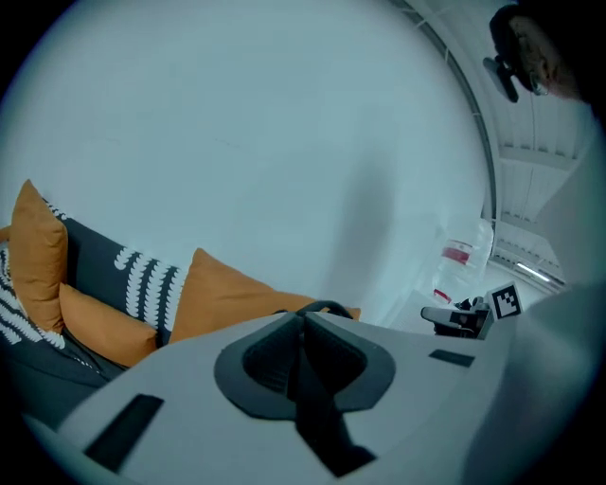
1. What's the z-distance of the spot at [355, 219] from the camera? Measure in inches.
18.6 in.
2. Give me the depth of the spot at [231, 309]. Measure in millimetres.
282 mm.
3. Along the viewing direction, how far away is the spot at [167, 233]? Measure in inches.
12.2 in.
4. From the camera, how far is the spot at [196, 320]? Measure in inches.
10.4 in.
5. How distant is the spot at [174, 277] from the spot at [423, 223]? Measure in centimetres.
106.7 cm.
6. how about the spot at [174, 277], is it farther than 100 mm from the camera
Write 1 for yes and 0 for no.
1
